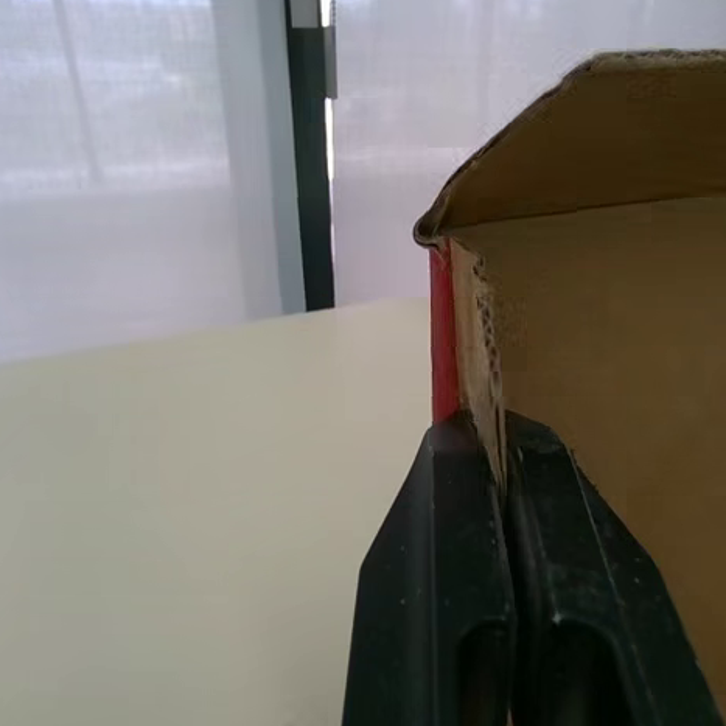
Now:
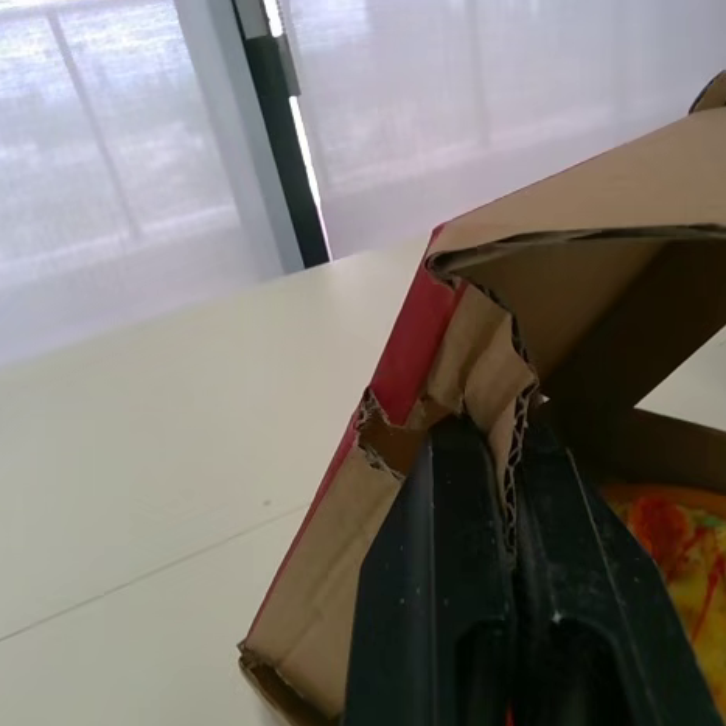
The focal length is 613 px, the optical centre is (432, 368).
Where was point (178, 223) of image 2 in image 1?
[170, 214]
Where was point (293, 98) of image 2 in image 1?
[328, 100]
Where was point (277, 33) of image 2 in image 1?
[326, 23]
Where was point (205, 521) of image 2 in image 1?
[188, 682]
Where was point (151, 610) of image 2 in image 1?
out of view
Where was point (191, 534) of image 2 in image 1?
[168, 701]
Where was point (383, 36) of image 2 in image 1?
[439, 51]
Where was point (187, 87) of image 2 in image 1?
[210, 64]
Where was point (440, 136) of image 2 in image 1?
hidden
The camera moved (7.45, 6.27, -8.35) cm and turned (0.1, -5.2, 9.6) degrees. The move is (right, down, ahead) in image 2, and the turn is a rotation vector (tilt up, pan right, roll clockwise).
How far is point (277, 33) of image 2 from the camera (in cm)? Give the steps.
Match in image 1: (326, 23)
Lens distortion: small
Without the rotation = (326, 23) rotated by (-0.1, 5.2, -9.6) degrees = (328, 47)
Parallax in x = 328 - 277 = 51 px
Pixels from centre = 328 - 432 = -104 px
Depth = (focal length * move right - pixels from centre * move ahead) / parallax = (613 * 7.45 - (-104) * (-8.35)) / 51 = (4566.85 - 868.4) / 51 = 3698.45 / 51 = 72.5 cm
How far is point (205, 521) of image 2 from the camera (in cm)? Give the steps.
Match in image 1: (188, 682)
Lens distortion: small
Without the rotation = (188, 682) rotated by (-0.1, 5.2, -9.6) degrees = (304, 706)
Parallax in y = 706 - 521 = 185 px
Pixels from centre = 706 - 368 = 338 px
Depth = (focal length * move down - pixels from centre * move ahead) / parallax = (613 * 6.27 - 338 * (-8.35)) / 185 = (3843.51 - (-2822.3)) / 185 = 6665.81 / 185 = 36.0 cm
